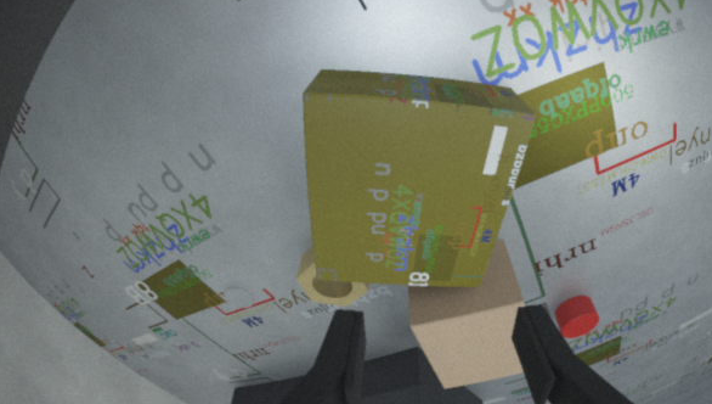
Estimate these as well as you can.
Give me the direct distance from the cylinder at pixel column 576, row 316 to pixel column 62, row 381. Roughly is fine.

24 in.

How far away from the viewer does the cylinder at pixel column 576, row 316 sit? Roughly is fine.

8 in.

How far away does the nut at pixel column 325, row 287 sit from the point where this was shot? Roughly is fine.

9 in.

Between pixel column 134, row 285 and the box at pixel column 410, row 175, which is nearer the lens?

The box at pixel column 410, row 175.

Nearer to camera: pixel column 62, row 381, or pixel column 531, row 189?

Pixel column 531, row 189.

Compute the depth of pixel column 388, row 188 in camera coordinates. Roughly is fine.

6 in.

